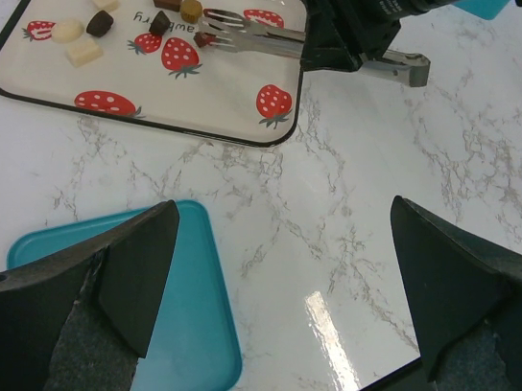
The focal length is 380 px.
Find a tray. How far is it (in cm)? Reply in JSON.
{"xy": [209, 101], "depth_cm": 45.8}
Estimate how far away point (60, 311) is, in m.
0.07
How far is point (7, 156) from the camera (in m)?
0.39
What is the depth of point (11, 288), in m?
0.07
